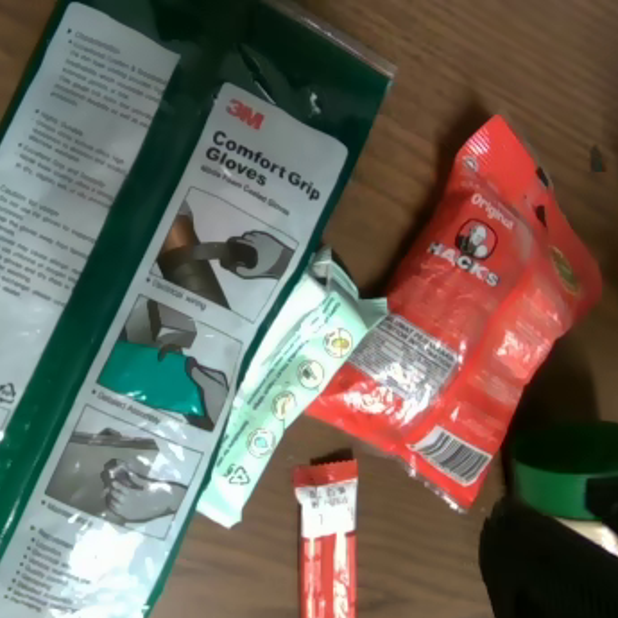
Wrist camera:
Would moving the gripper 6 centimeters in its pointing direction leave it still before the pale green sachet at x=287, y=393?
yes

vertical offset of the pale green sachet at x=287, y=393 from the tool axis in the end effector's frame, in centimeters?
down 6.7

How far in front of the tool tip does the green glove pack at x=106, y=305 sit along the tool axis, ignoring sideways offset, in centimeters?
13.8

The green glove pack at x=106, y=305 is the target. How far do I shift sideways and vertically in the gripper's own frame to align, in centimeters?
left 4.9 / down 2.2

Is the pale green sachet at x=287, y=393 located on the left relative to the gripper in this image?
no

